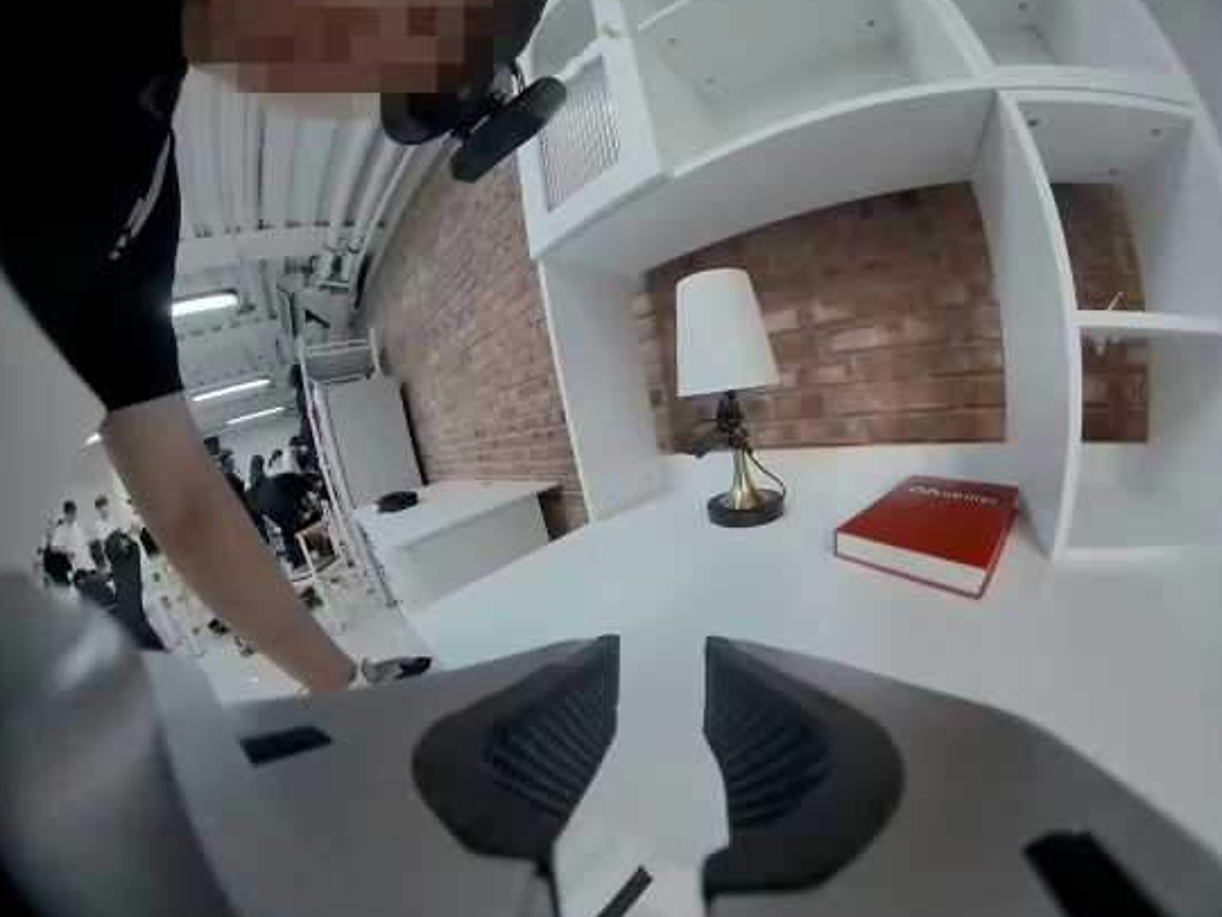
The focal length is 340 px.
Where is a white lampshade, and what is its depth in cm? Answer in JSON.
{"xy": [725, 349], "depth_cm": 44.9}
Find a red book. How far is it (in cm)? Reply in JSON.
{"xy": [940, 530], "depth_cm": 31.6}
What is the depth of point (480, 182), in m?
1.099
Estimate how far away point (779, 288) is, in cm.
62.4
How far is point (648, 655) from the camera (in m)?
0.293
